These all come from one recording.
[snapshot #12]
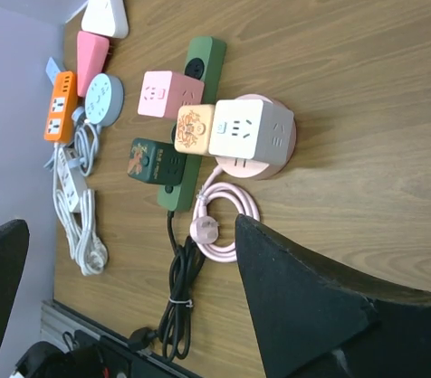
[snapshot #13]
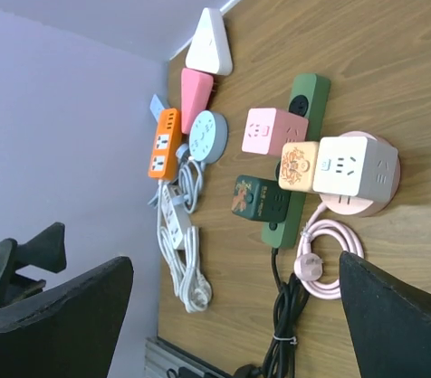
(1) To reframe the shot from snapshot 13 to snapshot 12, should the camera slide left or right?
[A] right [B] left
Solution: A
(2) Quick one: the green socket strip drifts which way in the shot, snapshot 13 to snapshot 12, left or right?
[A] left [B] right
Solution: A
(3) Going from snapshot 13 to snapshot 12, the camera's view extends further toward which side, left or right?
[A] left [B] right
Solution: B
